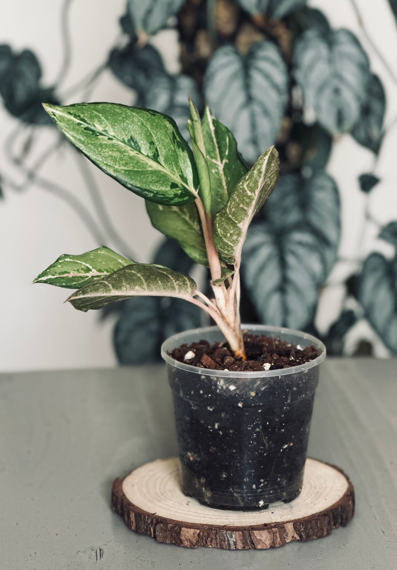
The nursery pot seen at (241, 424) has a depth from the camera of 59.0 centimeters.
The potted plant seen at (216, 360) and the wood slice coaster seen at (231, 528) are 11.4 centimeters apart.
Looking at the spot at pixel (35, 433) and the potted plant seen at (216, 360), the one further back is the spot at pixel (35, 433).
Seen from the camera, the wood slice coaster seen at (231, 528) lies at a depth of 58.4 centimeters.
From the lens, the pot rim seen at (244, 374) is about 57.9 centimeters away.
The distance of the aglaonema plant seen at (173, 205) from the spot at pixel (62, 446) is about 27.3 centimeters.
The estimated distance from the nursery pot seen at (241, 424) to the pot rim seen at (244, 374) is 3.6 centimeters.
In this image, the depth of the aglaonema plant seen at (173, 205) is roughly 60.0 centimeters.
